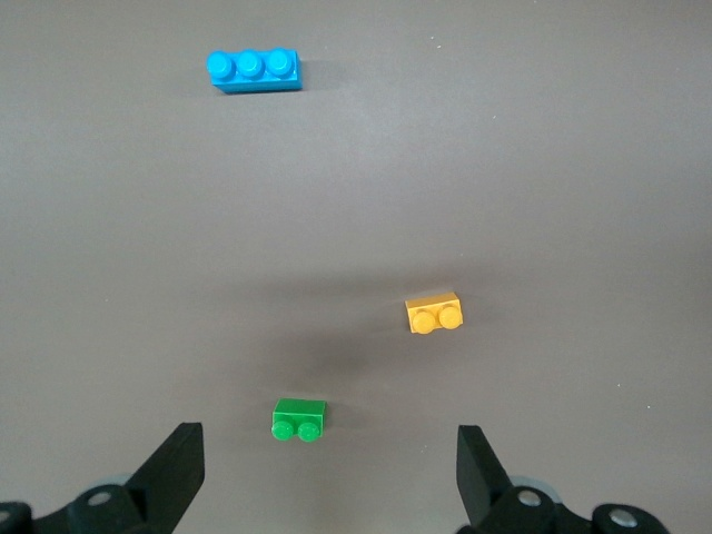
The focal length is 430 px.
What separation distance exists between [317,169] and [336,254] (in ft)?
0.344

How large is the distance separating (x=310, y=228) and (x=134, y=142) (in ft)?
0.769

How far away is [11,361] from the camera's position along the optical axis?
1.866 feet

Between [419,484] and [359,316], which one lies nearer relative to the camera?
[359,316]

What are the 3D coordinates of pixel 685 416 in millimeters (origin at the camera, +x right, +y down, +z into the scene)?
(439, 195, 575)

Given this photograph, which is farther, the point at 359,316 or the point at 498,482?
the point at 359,316

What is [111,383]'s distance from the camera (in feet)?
1.884

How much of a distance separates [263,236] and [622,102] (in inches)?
17.86

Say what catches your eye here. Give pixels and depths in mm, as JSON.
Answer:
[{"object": "block", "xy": [434, 315], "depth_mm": 509}]

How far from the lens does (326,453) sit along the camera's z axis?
23.28 inches

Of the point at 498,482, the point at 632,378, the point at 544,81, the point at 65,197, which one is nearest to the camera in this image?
the point at 498,482

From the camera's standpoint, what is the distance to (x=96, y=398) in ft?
1.900

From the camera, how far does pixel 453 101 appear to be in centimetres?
50.0

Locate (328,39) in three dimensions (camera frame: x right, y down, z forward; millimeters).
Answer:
(-35, -265, 489)

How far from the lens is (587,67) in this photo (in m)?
0.491

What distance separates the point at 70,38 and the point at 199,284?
31.7 cm

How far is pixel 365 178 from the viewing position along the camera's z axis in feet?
1.701

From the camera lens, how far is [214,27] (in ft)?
1.601
